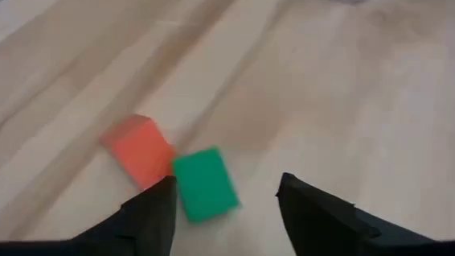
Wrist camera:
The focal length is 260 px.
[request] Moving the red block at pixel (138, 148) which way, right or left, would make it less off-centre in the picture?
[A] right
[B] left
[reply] A
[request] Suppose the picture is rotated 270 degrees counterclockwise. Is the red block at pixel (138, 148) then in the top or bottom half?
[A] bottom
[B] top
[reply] B
